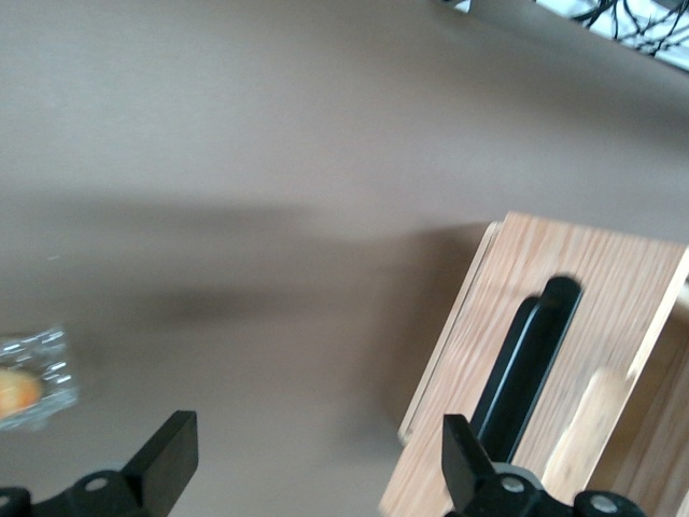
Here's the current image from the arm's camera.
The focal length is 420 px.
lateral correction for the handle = right
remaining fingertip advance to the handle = 110 millimetres
